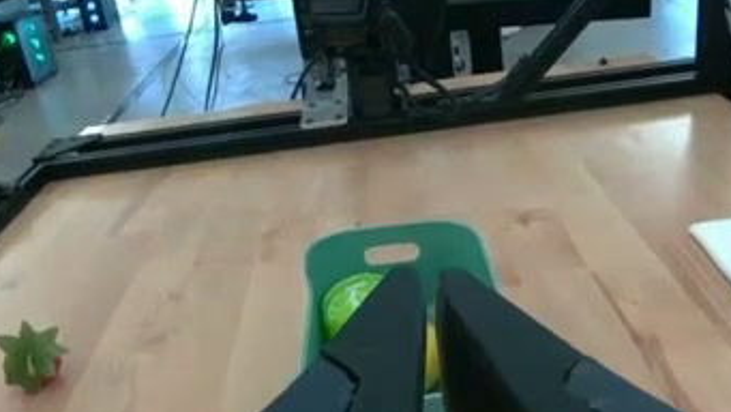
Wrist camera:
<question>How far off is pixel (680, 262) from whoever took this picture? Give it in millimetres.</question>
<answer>451mm.</answer>
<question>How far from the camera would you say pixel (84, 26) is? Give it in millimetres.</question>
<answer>5137mm.</answer>
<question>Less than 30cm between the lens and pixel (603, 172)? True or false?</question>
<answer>False.</answer>
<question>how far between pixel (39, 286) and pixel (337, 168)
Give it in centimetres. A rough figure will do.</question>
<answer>28cm.</answer>
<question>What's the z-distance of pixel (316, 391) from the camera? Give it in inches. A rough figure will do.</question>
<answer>3in.</answer>
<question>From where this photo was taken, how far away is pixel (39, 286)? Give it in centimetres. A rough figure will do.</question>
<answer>54cm.</answer>
